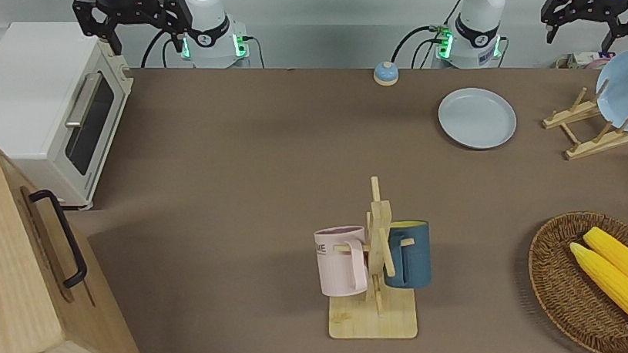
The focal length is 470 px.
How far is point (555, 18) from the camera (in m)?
0.789
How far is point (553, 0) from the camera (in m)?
0.753
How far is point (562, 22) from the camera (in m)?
0.781
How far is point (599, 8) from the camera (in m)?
0.744
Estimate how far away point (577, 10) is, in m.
0.758
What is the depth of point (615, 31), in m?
0.772
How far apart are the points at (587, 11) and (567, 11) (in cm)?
3.5
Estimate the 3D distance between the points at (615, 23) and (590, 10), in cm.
5.0
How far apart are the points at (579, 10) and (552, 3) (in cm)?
4.3
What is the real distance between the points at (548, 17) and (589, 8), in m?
0.062
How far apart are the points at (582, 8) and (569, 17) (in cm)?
2.1
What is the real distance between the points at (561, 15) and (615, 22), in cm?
8.3
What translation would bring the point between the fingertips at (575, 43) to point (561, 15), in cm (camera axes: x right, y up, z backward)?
-4.0, 4.0, 3.3
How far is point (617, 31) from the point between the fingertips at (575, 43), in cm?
6.9
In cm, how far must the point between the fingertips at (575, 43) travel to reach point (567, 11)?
7.7
